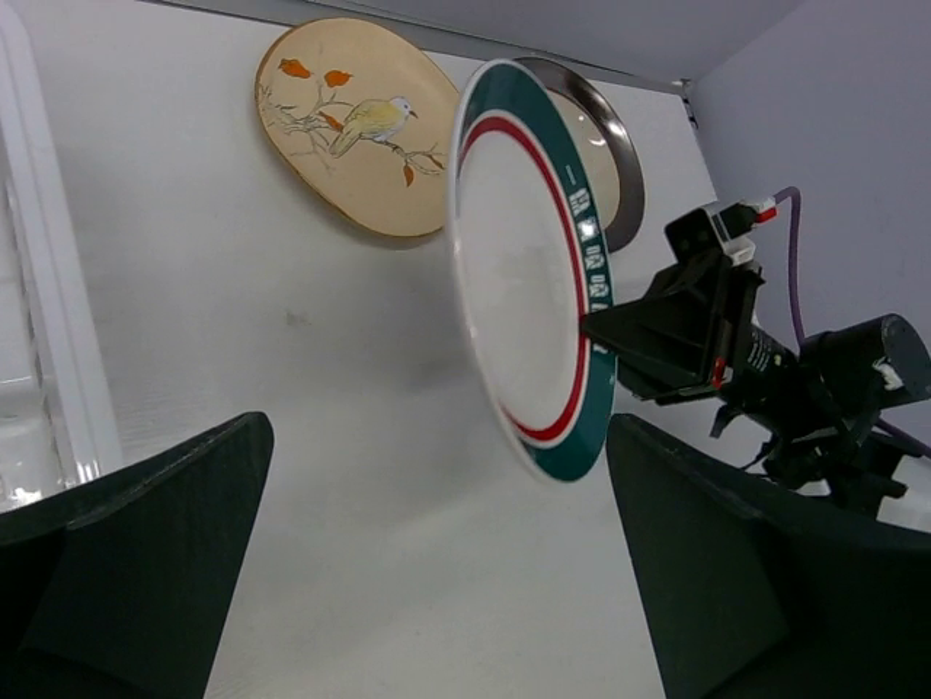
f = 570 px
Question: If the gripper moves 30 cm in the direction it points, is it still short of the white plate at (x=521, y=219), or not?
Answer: No.

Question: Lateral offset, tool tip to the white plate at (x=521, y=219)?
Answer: 37 mm right.

